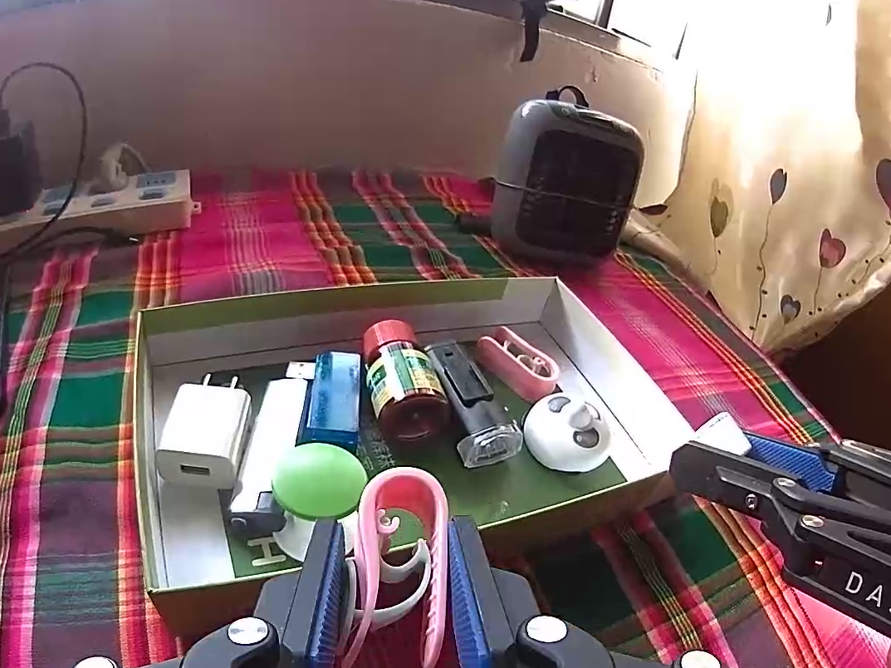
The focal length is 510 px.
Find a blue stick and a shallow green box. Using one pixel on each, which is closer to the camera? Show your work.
Blue stick: pixel (332, 399), depth ≈ 22.3 cm
Shallow green box: pixel (340, 300), depth ≈ 26.0 cm
Compare the depths: 22.3 < 26.0
Closer to the camera: blue stick
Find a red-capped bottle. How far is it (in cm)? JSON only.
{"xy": [403, 379], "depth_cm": 21.8}
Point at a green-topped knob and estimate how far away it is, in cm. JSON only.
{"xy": [320, 482], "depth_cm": 17.1}
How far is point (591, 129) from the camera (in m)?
0.327
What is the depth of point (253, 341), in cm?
25.6
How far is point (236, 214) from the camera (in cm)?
39.0
